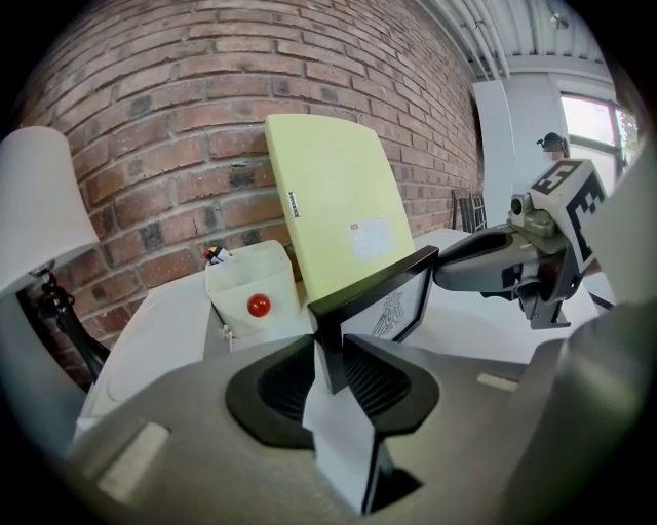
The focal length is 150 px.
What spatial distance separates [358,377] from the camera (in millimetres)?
93

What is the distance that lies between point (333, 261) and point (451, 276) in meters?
0.140

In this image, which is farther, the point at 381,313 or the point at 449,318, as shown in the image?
the point at 449,318

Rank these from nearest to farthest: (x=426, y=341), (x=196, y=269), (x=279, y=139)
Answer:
1. (x=426, y=341)
2. (x=279, y=139)
3. (x=196, y=269)

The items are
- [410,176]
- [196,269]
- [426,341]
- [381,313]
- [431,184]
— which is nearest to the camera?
[381,313]

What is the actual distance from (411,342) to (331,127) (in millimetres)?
348

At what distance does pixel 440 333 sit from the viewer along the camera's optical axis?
0.167 meters

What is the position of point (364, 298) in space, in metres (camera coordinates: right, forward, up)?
(0.026, 0.106, -0.027)

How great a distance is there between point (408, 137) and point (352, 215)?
1.377 ft

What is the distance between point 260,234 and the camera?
0.268 m

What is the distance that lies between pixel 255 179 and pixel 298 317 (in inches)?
9.47

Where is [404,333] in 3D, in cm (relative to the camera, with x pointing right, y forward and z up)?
(9.0, 16.1, -8.6)

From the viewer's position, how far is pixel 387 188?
0.273 m

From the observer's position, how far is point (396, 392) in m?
0.061

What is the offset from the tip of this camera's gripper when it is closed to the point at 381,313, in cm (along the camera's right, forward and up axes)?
(3.6, 0.9, 1.1)

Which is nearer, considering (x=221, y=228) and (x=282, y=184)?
(x=282, y=184)

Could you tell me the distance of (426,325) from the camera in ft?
0.605

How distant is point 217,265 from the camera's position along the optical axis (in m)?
0.199

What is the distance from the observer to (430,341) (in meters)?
0.161

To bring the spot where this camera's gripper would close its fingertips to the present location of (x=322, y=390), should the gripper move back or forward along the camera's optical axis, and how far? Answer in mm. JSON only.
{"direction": "forward", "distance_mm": 19}

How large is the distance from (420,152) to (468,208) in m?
0.432

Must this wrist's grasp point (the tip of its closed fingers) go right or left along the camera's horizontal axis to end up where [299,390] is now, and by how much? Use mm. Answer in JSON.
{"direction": "left", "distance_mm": 27}

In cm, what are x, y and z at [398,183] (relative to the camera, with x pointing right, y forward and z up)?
(21.4, 41.5, 23.6)

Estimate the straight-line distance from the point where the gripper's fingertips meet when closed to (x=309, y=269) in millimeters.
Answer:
102

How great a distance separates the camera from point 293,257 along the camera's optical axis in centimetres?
30.8

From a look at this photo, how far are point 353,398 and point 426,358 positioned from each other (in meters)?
0.102

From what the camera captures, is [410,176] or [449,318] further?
[410,176]
